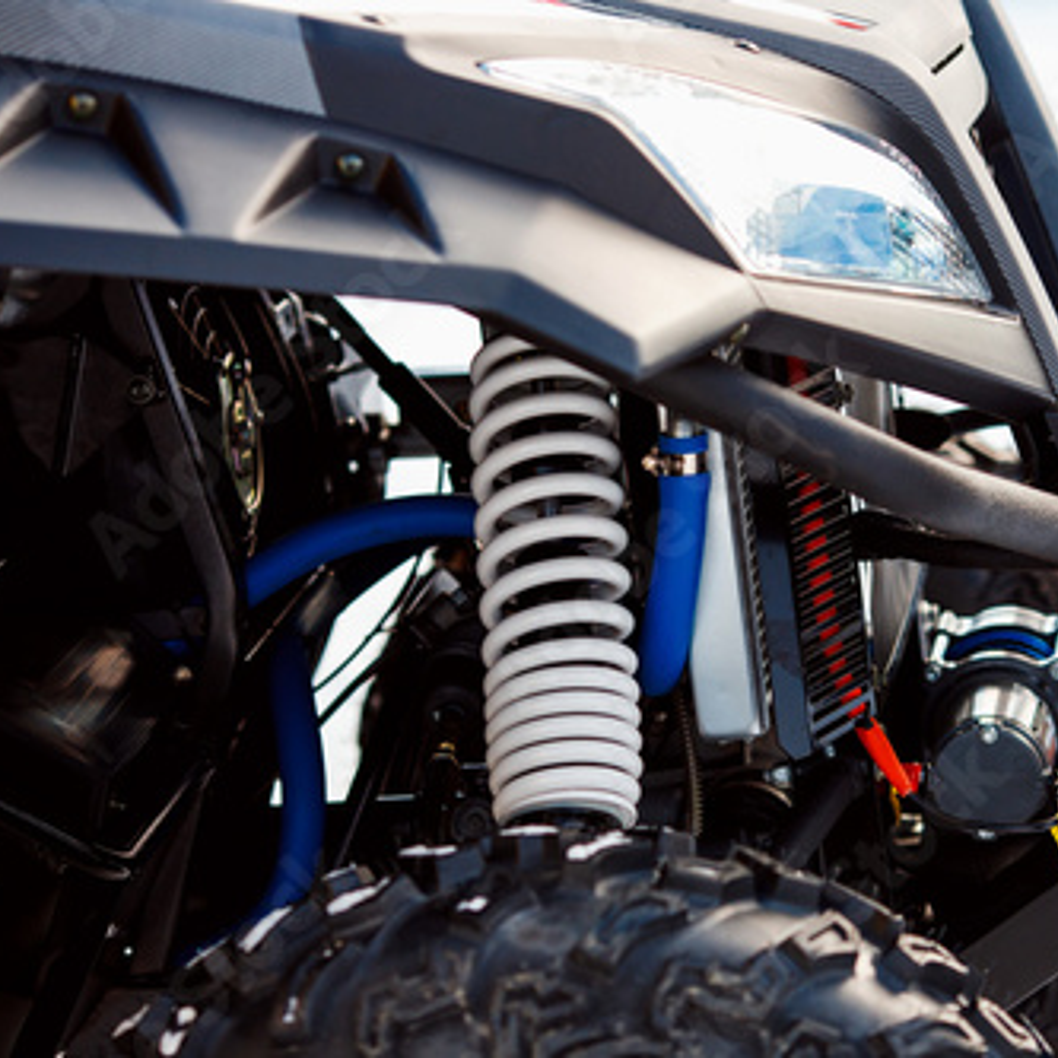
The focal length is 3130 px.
Question: What is the distance between the camera and the blue coolant hose at pixel [300, 665] (feet)? Round it.
Answer: 7

Question: Q: distance between the black tubular bumper bar at pixel [894, 468] and the blue coolant hose at pixel [300, 665] (feet)? Round it.
Answer: 2

Question: Can you tell how far the black tubular bumper bar is from the camera (feet)? Round it.
Answer: 6

Question: Given 3ft, is the clear headlight lens nearer the camera than that?
Answer: No.

Question: The coil spring at pixel [554, 592] closer than 15ft to the lens?
Answer: Yes.

Question: What's nearer the camera in this picture, the spot at [154, 7] or the spot at [90, 430]?
Answer: spot at [154, 7]

Question: Say how far the clear headlight lens at pixel [776, 182] is from the coil spring at pixel [554, 592]. Report lengths in feet. Round it.
Answer: 1

